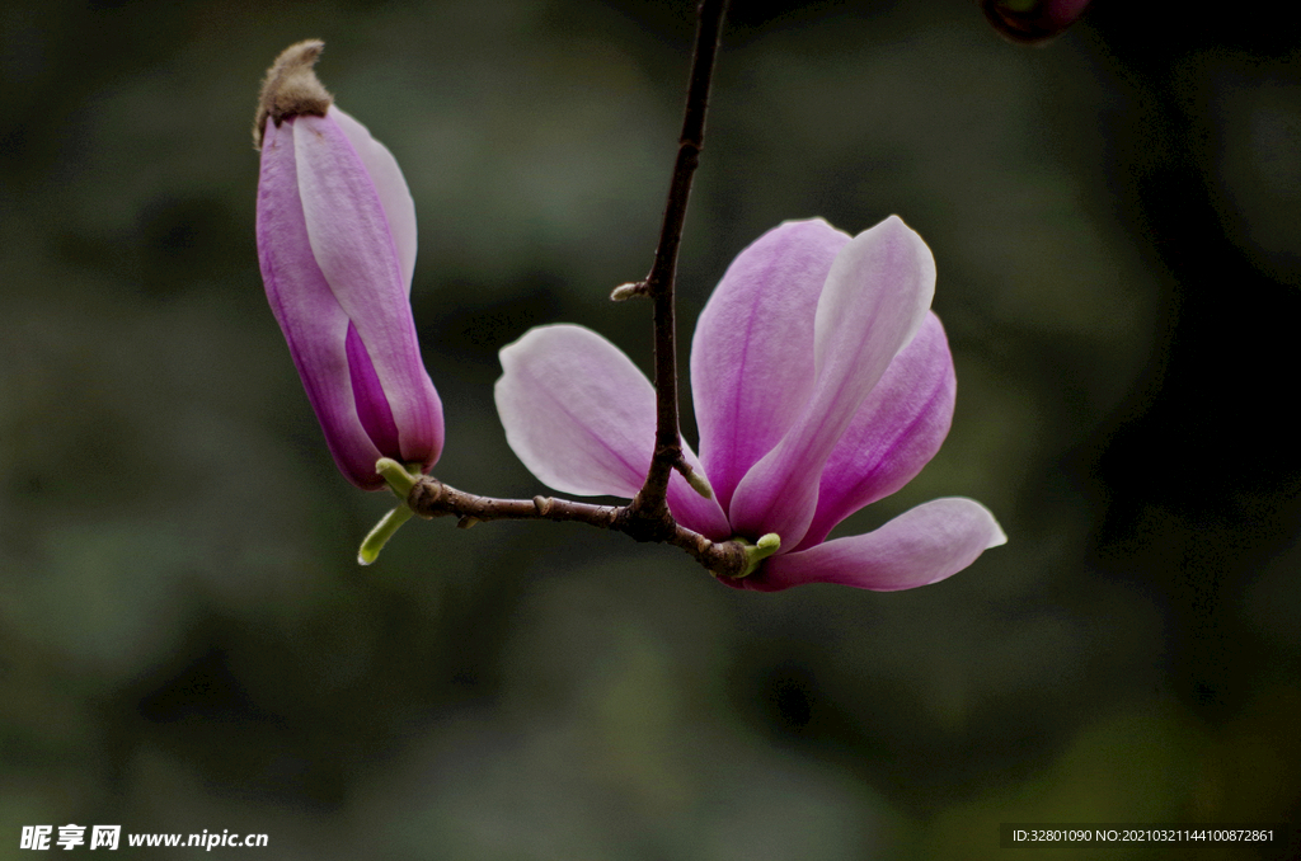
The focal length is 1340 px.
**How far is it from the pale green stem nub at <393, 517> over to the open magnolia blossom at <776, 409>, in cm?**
7.4

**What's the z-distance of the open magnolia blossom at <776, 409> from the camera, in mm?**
254

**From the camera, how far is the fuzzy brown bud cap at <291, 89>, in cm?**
24.1

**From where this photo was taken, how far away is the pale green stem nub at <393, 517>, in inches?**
9.7

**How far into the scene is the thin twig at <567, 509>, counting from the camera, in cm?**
23.9

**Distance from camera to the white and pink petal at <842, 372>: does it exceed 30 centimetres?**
no

